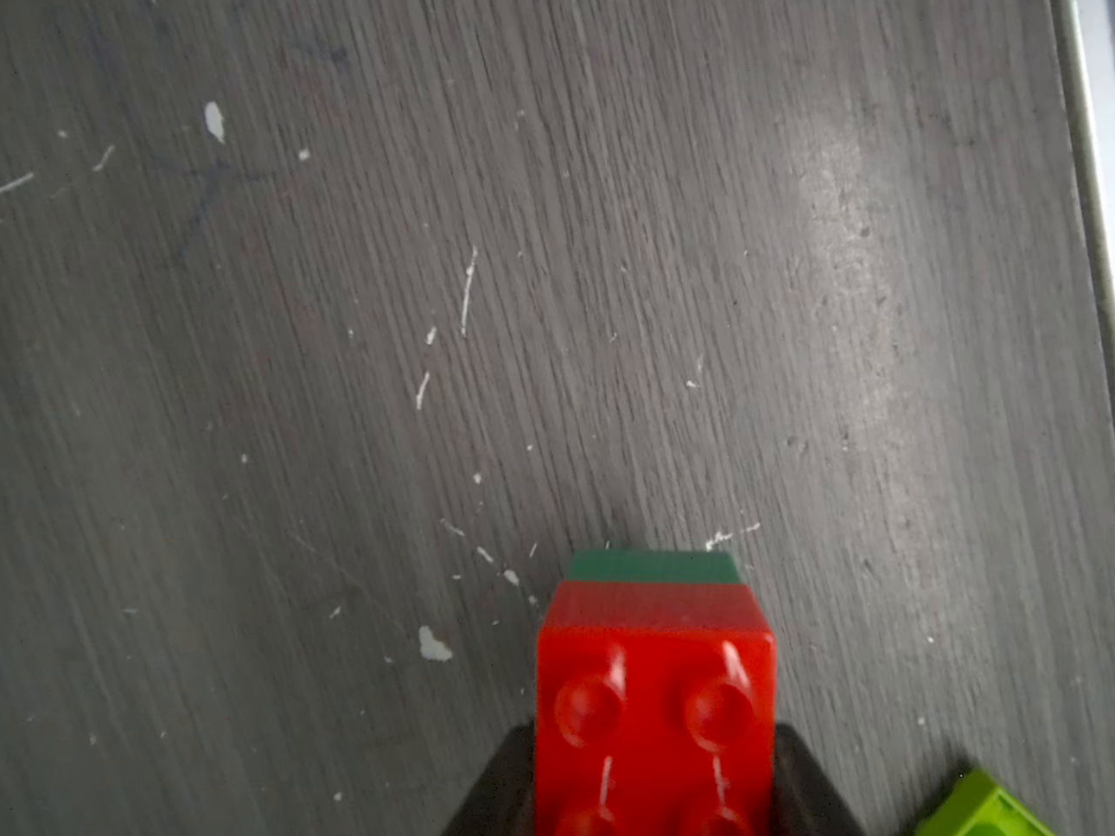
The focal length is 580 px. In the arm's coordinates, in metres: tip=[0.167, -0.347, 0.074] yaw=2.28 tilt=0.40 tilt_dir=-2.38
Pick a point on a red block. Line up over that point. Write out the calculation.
Red block: at (653, 743)
Spot straight below the gripper: (640, 761)
Offset right in the image ≈ 0.002 m
Offset up in the image ≈ 0.016 m
Image right, in the arm's axes = (cos(yaw), sin(yaw)) = (cos(2.28), sin(2.28)) = (-0.651, 0.759)
Image up, in the arm's axes = (-sin(yaw), cos(yaw)) = (-0.759, -0.651)
Move = offset right · image right + offset up · image up = 0.002 · (-0.651, 0.759) + 0.016 · (-0.759, -0.651) = (-0.013, -0.009) m
Target = tip + move = (0.167, -0.347) + (-0.013, -0.009) = (0.154, -0.356) m
Distance to move = √((-0.013)² + (-0.009)²) = 0.016 m
Lined up before the move (within 0.02 m)? 0.016 < 0.02, so yes
